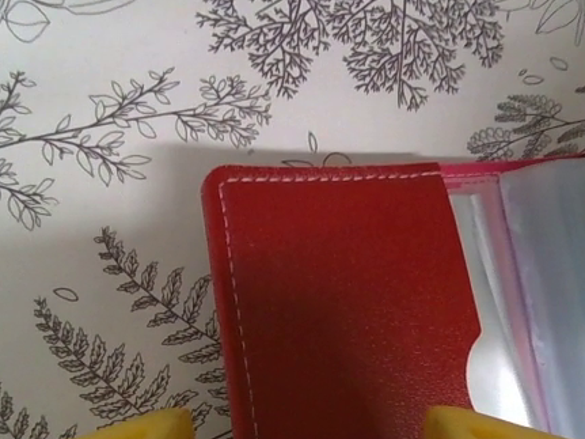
Question: how much do we translate the arm in the plane at right angles to the fingers to target the card holder located at 337,320
Give it in cm.
Answer: Right: 0.5 cm, up: 1.1 cm

Question: How far ahead along the tool axis is the card holder located at 337,320 from the TCP in cm?
Answer: 1.8 cm

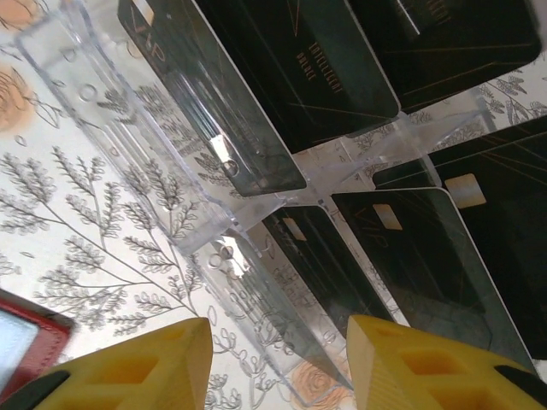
Question: how much do we translate the arm in the plane at right angles to the fingers to target the thin black rectangular credit cards located at 325,68
Give it in cm.
Answer: Right: 1.3 cm, up: 6.7 cm

Question: How far ahead along the tool axis is the thin black rectangular credit cards located at 325,68 from the TCP in cm?
Answer: 3.0 cm

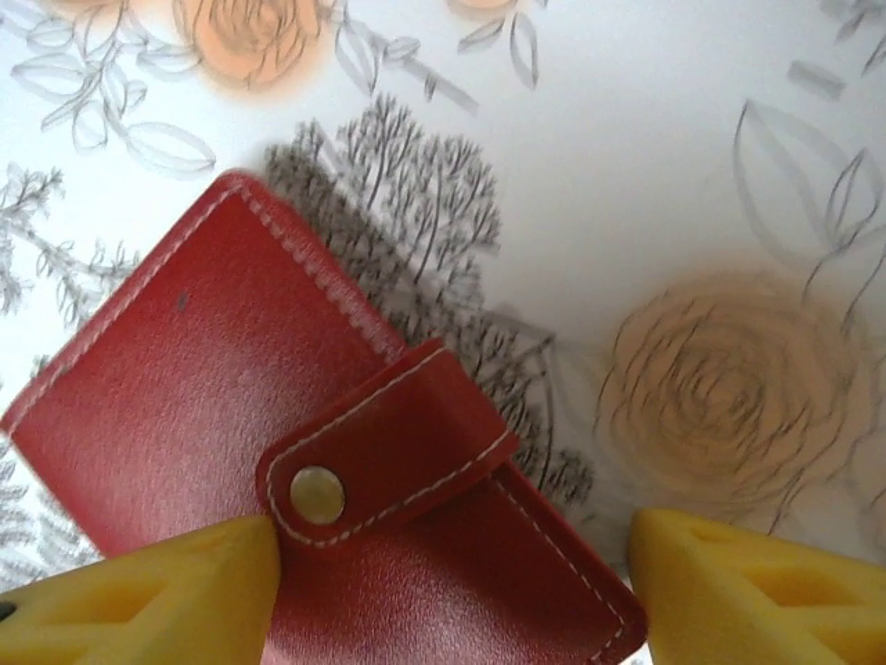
Question: how much do we translate the arm in the plane at right angles to the fingers to target the card holder located at 208,402
Give it in cm.
Answer: Left: 4.3 cm, up: 2.1 cm

Question: How far ahead along the tool axis is the card holder located at 208,402 from the TCP in cm?
Answer: 1.1 cm

